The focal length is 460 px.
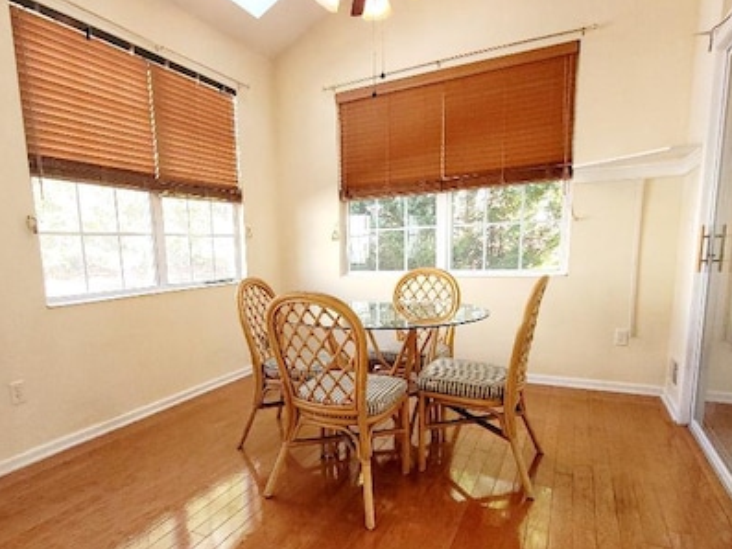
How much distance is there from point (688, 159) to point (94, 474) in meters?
3.63

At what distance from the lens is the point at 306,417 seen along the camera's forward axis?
1.92 m

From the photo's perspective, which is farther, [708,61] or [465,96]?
[465,96]

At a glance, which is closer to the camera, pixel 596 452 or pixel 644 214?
pixel 596 452

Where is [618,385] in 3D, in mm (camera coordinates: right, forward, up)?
(1725, 3443, -814)

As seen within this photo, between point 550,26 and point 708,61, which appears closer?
point 708,61

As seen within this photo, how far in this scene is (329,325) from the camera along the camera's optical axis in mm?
1746

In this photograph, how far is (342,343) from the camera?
69.2 inches

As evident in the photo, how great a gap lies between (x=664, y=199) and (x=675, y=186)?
9 centimetres

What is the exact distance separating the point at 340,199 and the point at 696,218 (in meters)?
2.43

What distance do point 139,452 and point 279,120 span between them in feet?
10.2

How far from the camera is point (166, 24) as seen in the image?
123 inches

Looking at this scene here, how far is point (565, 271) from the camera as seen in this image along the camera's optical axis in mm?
3546

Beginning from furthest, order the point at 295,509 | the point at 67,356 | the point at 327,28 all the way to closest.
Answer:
the point at 327,28, the point at 67,356, the point at 295,509

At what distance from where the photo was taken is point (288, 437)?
1921mm

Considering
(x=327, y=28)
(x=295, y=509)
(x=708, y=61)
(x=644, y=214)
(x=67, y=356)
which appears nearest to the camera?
(x=295, y=509)

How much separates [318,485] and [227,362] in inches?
73.9

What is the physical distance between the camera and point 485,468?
7.34 ft

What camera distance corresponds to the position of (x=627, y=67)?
335 centimetres

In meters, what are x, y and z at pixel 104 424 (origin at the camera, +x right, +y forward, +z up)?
(-1.60, 2.54, -0.92)

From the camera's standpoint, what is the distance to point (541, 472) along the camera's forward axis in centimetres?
221

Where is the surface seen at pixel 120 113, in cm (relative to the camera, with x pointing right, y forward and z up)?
(-151, 275, 96)

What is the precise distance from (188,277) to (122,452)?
1417 millimetres
